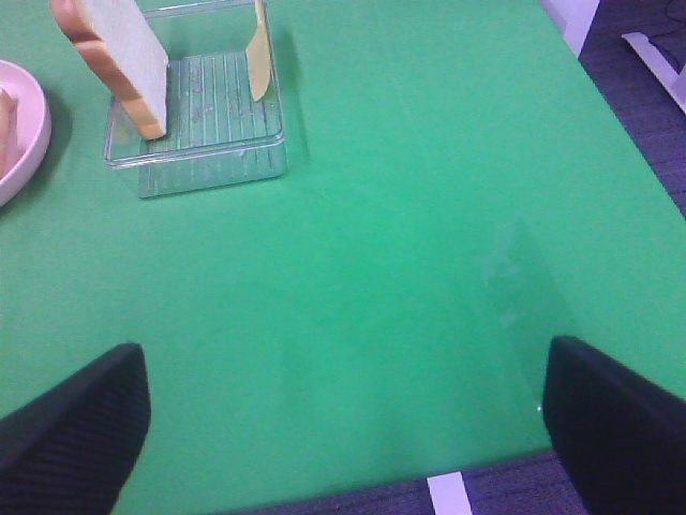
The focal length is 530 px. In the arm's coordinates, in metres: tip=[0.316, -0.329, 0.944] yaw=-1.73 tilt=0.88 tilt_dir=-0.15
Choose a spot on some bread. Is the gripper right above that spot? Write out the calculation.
Bread: pixel (119, 59)
Where the gripper would land: (340, 476)
Offset right in the image ≈ -0.162 m
Offset up in the image ≈ 0.282 m
Image right, in the arm's axes = (cos(yaw), sin(yaw)) = (cos(-1.73), sin(-1.73)) = (-0.159, -0.987)
Image up, in the arm's axes = (-sin(yaw), cos(yaw)) = (0.987, -0.159)
Move = offset right * image right + offset up * image up = -0.162 * (-0.159, -0.987) + 0.282 * (0.987, -0.159) = (0.304, 0.115) m
New position = tip + move = (0.316, -0.329) + (0.304, 0.115) = (0.620, -0.214) m
Length of the move = sqrt(0.304^2 + 0.115^2) = 0.325 m
Lined up (within 0.02 m)? 0.325 >= 0.02, so no
